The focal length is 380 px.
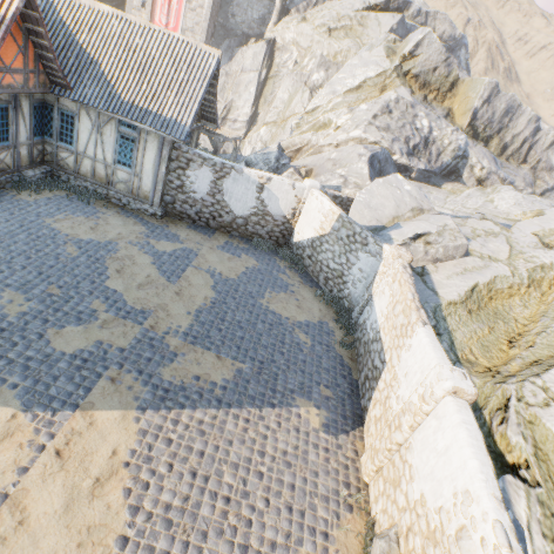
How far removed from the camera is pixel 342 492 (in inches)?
300

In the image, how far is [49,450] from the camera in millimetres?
6295

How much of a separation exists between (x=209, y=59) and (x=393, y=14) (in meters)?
33.5

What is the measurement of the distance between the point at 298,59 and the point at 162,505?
146 ft

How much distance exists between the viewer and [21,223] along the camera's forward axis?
40.0ft

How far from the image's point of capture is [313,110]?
34282 millimetres

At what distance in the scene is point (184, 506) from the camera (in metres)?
6.30

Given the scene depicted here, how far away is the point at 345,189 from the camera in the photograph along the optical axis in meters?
20.0

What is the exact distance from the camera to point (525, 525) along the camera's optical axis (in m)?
5.78

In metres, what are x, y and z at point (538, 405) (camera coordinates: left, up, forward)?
(-5.53, -2.77, 8.07)

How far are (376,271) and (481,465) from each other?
8.54 metres

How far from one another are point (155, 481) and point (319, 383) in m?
5.39

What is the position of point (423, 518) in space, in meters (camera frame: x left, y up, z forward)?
(-2.41, -4.01, 6.00)

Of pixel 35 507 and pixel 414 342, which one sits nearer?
pixel 35 507

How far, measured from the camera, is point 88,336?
8976 mm

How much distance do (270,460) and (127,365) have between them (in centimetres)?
399

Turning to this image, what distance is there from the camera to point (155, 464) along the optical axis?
22.2 ft

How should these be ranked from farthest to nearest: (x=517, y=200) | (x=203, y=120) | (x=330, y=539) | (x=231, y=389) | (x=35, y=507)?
(x=517, y=200) > (x=203, y=120) > (x=231, y=389) > (x=330, y=539) > (x=35, y=507)

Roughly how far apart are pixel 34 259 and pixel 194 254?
544 cm

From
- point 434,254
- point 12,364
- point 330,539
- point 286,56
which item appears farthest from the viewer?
point 286,56

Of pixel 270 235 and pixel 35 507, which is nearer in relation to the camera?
pixel 35 507

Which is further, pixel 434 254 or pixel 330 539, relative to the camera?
pixel 434 254

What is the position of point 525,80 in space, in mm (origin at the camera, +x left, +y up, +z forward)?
(-41392, 32529, 69180)
